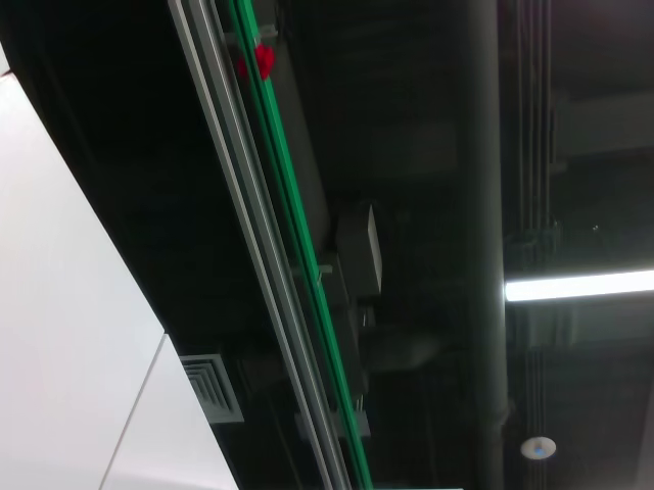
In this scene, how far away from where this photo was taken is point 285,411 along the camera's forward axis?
338.9 centimetres

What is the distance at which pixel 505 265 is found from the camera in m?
2.707

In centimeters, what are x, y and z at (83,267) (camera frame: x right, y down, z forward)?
(-26.7, 2.2, 70.3)

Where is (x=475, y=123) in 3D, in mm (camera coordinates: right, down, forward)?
(539, -439, 2178)

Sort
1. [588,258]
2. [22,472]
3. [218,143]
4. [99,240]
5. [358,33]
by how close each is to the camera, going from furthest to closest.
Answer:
1. [588,258]
2. [358,33]
3. [218,143]
4. [99,240]
5. [22,472]

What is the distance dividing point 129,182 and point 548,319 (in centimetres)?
195.6

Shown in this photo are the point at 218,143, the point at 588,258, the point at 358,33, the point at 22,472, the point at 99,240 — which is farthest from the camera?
the point at 588,258

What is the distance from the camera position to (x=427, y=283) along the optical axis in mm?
3002

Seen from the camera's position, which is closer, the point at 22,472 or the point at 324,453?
the point at 22,472

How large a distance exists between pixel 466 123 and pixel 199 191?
3.888ft

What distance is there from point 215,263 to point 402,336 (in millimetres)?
941

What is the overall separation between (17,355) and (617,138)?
7.900 ft

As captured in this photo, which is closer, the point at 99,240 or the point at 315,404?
the point at 99,240

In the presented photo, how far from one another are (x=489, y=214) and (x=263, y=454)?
2.054 meters

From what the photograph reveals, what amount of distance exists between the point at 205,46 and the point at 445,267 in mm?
1590

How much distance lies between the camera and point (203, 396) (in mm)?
2962

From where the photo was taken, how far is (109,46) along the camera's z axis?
7.789 ft

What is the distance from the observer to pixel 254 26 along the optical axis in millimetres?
1886

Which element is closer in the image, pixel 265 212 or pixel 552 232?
pixel 265 212

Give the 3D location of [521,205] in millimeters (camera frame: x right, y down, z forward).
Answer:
(831, -178, 2590)

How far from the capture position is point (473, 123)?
2181 millimetres

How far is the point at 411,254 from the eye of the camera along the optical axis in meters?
2.913

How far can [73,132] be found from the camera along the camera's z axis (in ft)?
8.469
